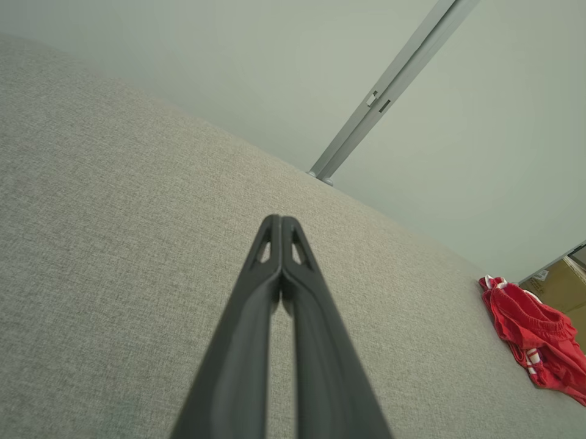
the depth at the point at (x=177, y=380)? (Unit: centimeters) 16.6 centimeters
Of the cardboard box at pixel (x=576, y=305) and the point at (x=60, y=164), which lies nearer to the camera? The point at (x=60, y=164)
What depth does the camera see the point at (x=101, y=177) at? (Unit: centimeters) 21.8 centimeters
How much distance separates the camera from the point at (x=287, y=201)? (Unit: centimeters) 34.7 centimeters
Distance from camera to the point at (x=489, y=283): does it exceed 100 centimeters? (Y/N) N
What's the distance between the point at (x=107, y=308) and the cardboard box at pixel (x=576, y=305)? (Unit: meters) 1.259 meters
